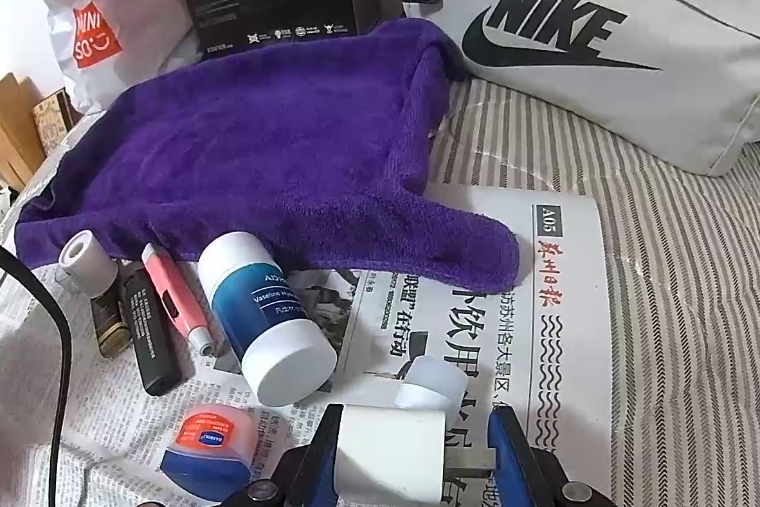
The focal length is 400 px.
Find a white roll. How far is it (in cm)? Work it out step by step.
Position in the image: (388, 450)
Edge pixels: (336, 453), (443, 459)
Apparent span = √((443 − 336)² + (459 − 453)²) = 107 px
Real span ≈ 2.7 cm
Depth = focal length × real span ÷ apparent span = 400 × 2.7 ÷ 107 = 10.1 cm
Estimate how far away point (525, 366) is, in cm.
15.5
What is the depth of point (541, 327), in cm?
16.2
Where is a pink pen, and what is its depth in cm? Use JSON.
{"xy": [178, 299], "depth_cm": 16.7}
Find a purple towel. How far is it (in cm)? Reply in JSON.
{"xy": [299, 145], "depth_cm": 23.8}
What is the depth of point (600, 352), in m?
0.154
